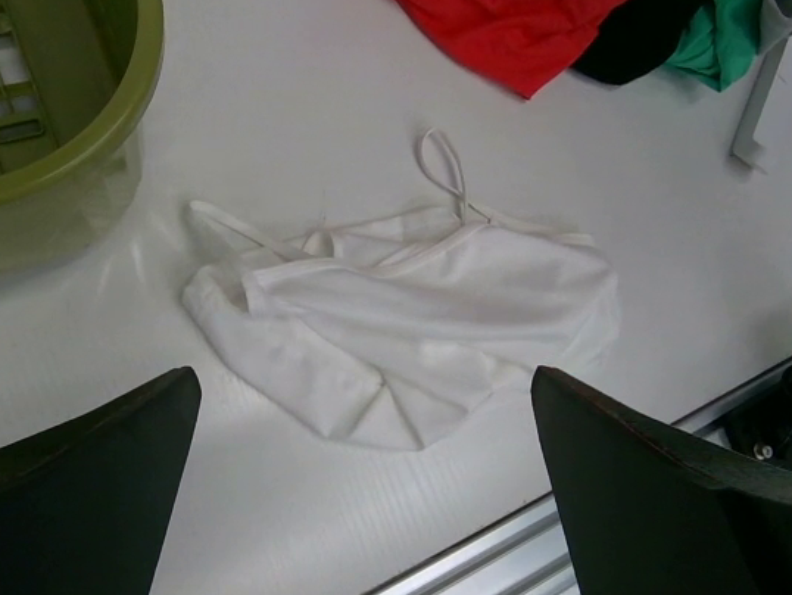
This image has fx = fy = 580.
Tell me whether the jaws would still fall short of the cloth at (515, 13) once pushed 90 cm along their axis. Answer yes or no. no
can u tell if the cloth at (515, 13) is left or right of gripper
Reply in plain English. To line up with the cloth at (515, 13), the gripper must shift right.
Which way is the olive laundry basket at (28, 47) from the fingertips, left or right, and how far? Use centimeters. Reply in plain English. Seen from the wrist camera, the olive laundry basket at (28, 47) is offset from the fingertips by 19.9 cm left.
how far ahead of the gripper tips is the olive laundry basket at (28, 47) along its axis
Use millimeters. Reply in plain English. Counting only the direction the gripper points, the olive laundry basket at (28, 47) is ahead of the jaw tips by 249 mm.
